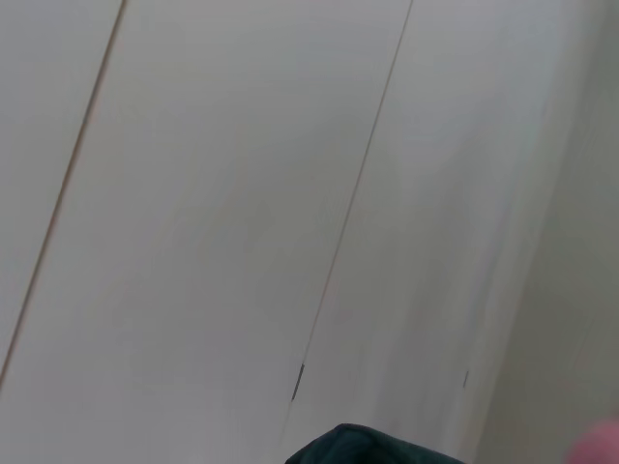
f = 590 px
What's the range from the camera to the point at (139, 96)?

Looks like 41.1 centimeters.

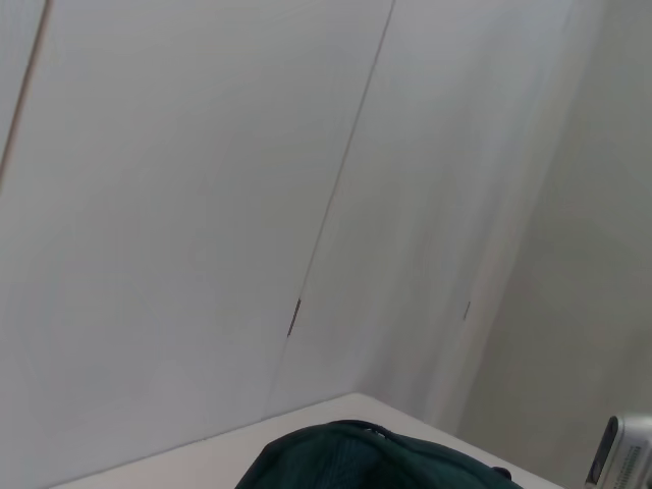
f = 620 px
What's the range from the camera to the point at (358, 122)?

Looks like 65.9 centimeters.

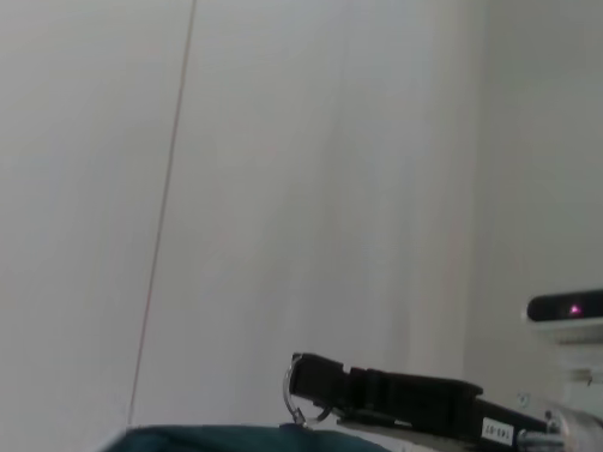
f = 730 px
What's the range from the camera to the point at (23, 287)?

Looks like 54.4 centimeters.

